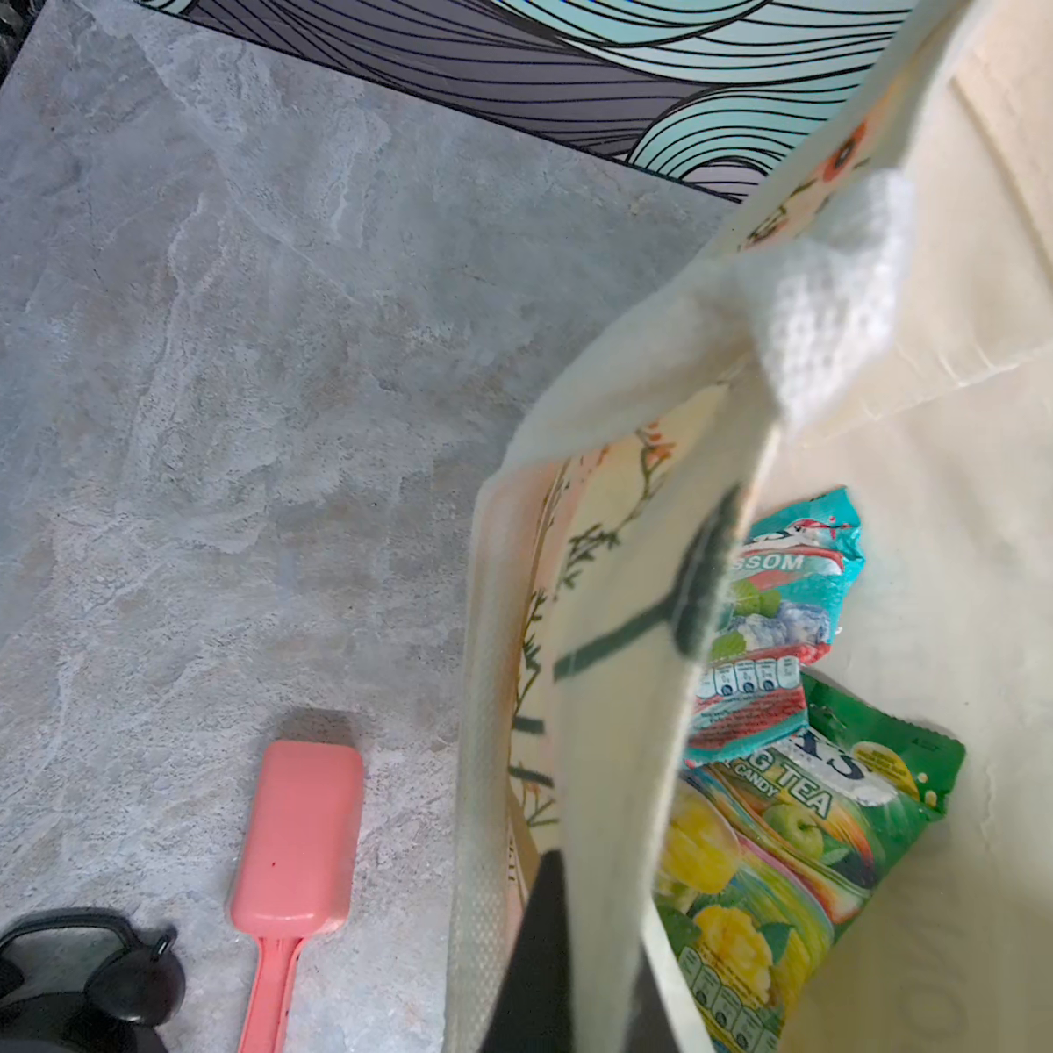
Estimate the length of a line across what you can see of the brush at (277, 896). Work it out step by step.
Physical size ~ 4.9 cm
Edges: (234, 890), (349, 907)
Size in pixels = sqrt((349 - 234)**2 + (907 - 890)**2) = 116 px
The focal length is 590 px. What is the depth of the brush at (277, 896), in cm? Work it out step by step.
Distance = focal length * physical size / size in pixels = 590 * 4.9 / 116 = 24.9 cm
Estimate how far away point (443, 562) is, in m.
0.348
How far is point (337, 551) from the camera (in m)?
0.334
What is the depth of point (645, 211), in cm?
47.8
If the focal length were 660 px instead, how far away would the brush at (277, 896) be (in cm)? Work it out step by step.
Distance = focal length * physical size / size in pixels = 660 * 4.9 / 116 = 27.9 cm
